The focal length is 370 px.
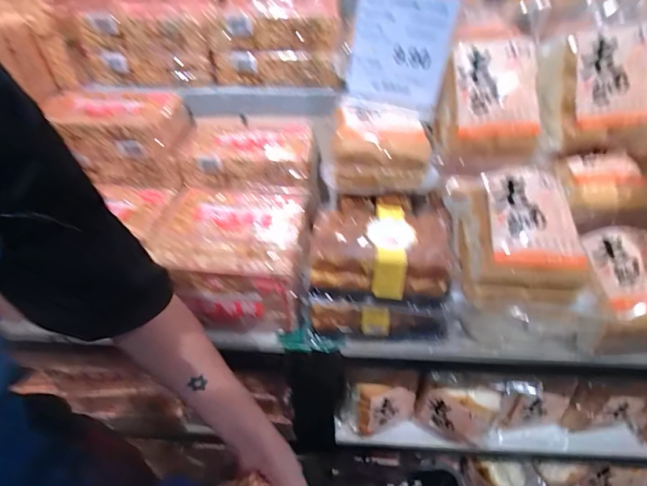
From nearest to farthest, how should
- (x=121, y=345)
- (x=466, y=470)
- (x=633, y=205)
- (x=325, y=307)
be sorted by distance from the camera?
(x=121, y=345) → (x=325, y=307) → (x=633, y=205) → (x=466, y=470)

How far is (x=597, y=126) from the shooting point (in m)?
0.559

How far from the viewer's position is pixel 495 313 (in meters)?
0.512

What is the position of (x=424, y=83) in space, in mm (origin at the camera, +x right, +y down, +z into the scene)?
(157, -248, 577)

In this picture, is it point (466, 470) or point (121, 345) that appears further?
point (466, 470)

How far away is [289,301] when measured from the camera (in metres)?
0.544

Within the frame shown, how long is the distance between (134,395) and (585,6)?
1130 mm

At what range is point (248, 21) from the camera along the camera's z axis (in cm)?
63.8

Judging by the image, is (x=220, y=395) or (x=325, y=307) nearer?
(x=220, y=395)

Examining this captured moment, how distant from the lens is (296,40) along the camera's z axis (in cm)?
67.2

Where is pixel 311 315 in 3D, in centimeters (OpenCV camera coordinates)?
(-1.7, 10.7, 54.8)

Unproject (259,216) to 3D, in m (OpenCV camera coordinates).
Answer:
(-0.108, -0.044, 0.623)

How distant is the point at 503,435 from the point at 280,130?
804mm

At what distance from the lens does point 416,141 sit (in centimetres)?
55.6

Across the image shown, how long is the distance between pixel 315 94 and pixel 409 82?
0.197 metres

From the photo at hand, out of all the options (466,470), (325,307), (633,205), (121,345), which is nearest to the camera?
(121,345)

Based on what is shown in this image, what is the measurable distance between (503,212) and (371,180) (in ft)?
0.630

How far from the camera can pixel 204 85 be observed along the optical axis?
709 mm

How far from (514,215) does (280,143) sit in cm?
41.7

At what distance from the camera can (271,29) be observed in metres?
0.648

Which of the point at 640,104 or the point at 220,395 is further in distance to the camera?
the point at 640,104

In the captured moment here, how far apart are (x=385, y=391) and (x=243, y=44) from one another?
0.693 m

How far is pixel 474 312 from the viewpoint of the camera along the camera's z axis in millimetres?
516
